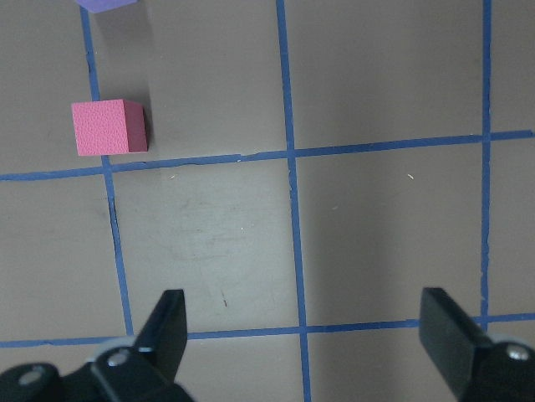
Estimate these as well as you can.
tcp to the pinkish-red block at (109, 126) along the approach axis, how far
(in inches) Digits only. 11.7
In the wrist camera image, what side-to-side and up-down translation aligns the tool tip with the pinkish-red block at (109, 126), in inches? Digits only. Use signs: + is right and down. (-8.1, -2.4)
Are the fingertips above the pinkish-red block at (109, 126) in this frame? no
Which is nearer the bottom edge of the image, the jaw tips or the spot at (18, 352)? the spot at (18, 352)
